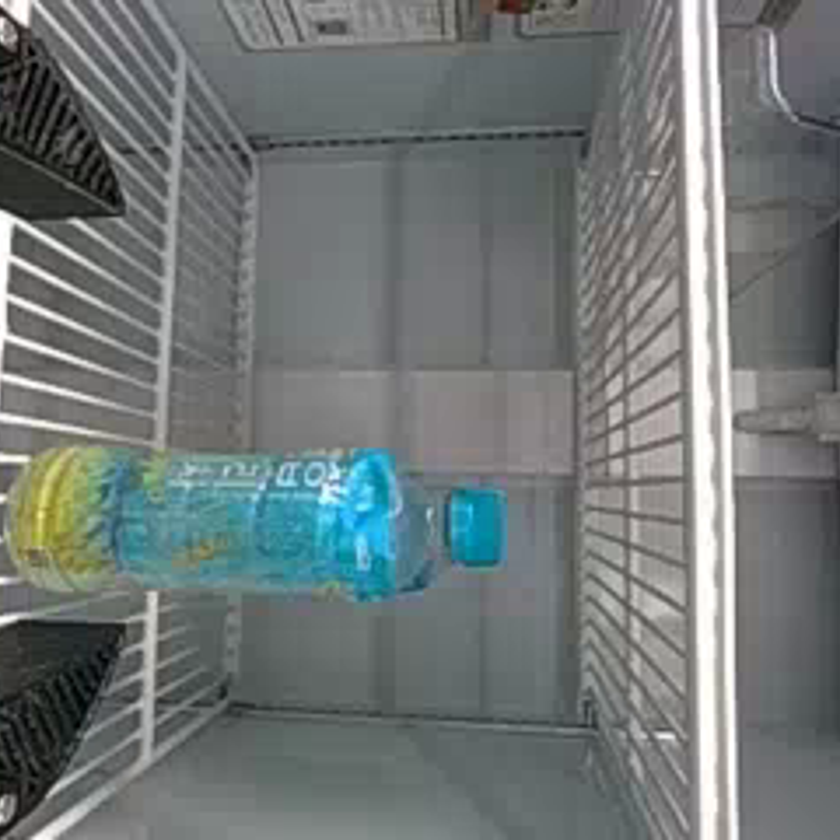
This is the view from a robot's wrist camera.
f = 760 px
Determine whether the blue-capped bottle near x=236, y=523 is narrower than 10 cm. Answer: yep
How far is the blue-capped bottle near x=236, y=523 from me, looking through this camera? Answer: 0.302 m
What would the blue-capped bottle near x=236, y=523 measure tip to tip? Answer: 0.205 m
